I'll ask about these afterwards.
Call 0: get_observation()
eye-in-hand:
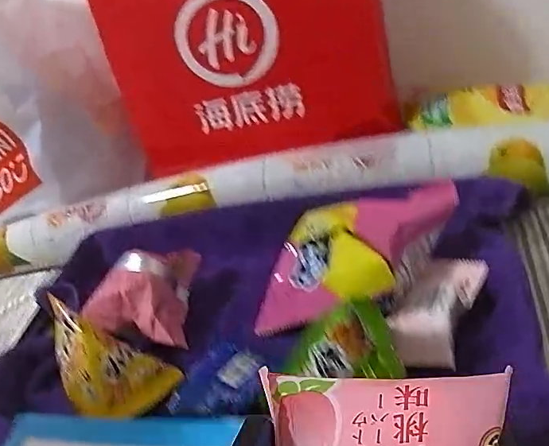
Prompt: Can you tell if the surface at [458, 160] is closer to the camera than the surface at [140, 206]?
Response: yes

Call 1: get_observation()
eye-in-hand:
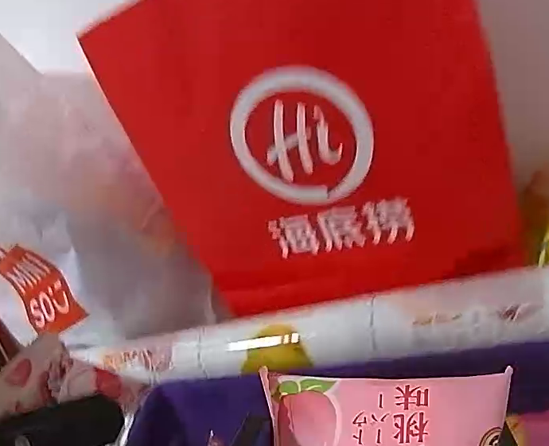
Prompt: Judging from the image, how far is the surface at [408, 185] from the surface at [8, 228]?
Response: 29.7 centimeters

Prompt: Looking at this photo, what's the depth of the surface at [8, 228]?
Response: 34.7 centimeters

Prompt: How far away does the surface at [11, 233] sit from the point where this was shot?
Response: 34.9 centimeters

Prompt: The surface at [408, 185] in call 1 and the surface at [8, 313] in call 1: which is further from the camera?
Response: the surface at [8, 313] in call 1

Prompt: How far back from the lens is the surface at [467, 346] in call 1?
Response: 24.7 centimeters

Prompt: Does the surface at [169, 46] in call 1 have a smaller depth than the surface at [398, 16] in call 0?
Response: yes

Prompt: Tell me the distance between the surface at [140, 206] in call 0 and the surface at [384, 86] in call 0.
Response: 22.1 centimeters

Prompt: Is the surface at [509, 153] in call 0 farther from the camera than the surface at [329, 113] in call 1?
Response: yes

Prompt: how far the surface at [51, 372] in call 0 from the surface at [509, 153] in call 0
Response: 35.6 centimeters

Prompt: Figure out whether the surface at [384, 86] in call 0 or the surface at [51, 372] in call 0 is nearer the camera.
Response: the surface at [51, 372] in call 0

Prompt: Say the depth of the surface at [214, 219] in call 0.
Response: 38.0 centimeters

